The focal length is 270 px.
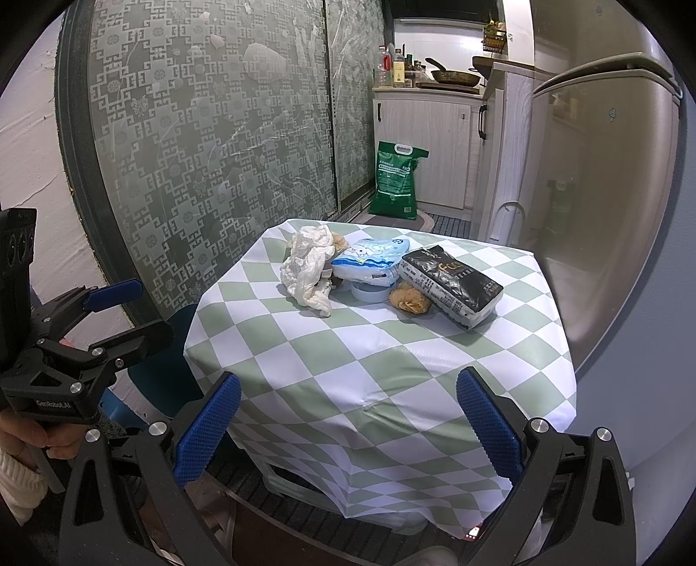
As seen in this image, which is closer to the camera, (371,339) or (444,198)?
(371,339)

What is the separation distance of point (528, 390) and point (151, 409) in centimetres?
69.3

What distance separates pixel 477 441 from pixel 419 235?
0.222 meters

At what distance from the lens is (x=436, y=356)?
0.526 ft

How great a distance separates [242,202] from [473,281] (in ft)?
2.176

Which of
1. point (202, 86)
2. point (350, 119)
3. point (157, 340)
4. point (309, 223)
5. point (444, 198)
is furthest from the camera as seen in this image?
point (444, 198)

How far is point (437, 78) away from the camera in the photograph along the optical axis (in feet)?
3.737

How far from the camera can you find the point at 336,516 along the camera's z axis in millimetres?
389

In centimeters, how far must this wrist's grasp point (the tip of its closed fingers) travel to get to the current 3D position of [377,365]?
3.8

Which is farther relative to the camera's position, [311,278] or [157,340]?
[311,278]

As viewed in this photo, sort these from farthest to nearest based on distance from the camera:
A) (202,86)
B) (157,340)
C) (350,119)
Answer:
1. (350,119)
2. (202,86)
3. (157,340)

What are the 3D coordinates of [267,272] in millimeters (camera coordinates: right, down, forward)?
(-79, -21, 256)

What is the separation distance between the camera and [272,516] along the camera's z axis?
38.5 cm

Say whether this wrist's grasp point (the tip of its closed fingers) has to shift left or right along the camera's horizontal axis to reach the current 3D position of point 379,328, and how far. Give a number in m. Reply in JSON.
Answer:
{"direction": "right", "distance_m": 0.021}

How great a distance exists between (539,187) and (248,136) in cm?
68.7

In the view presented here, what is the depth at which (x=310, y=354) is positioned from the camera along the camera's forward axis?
17.3 cm

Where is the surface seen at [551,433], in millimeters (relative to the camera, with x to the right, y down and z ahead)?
(63, 43, 55)

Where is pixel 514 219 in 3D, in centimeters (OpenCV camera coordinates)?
(36.9, -16.4, 49.0)

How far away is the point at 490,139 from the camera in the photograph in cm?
49.9

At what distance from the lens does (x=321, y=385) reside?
162mm

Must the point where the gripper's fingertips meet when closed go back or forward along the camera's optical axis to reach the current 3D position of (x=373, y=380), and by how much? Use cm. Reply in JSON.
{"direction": "forward", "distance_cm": 2.9}

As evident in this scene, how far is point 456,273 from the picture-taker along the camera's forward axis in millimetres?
187

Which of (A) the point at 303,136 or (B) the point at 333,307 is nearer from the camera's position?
(B) the point at 333,307

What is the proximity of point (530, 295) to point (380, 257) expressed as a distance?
141mm

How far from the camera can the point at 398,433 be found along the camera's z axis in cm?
14.6

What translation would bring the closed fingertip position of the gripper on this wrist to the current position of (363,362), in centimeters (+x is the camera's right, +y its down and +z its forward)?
(0.9, 0.6, 3.5)

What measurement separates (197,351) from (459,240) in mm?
288
